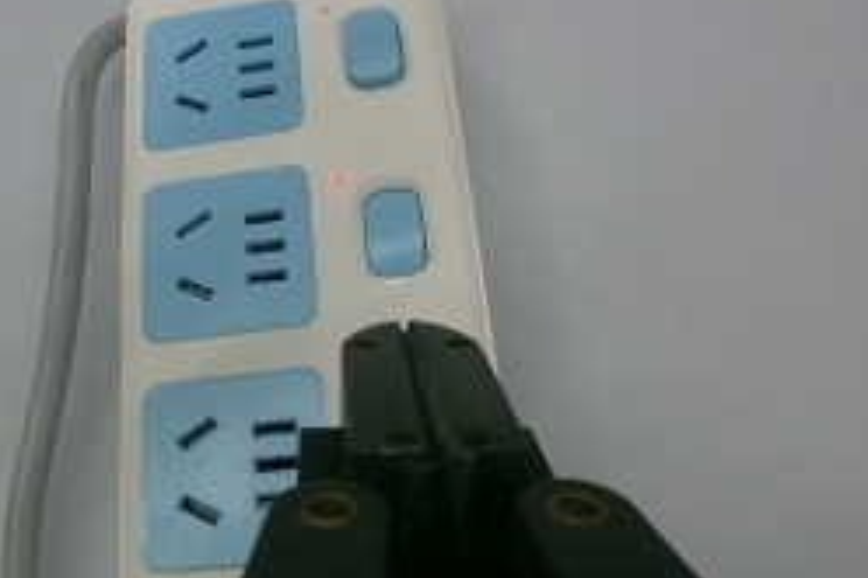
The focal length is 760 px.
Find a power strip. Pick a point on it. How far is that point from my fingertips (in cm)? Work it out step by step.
Where the fingertips would meet: pixel (411, 376), depth ≈ 11.2 cm
Power strip: pixel (299, 229), depth ≈ 14.8 cm
Ahead = object depth − fingertip depth = 14.8 − 11.2 = 3.6 cm
Right of the fingertips ≈ -1.8 cm
Down from the fingertips ≈ -2.7 cm
Total distance = √(ahead² + right² + down²) = √(3.6² + (-1.8)² + (-2.7)²) = 4.8 cm
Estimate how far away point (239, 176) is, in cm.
15.3
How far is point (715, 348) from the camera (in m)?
0.161
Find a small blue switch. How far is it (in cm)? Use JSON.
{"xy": [372, 26], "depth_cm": 16.0}
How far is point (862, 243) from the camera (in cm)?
16.4
